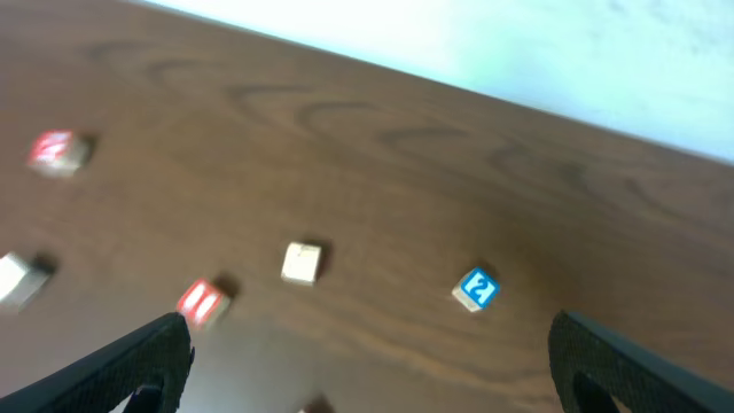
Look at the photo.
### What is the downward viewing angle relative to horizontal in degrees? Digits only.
68

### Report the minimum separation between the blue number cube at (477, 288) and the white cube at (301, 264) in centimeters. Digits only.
14

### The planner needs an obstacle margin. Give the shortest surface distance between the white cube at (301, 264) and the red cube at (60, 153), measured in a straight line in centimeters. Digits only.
26

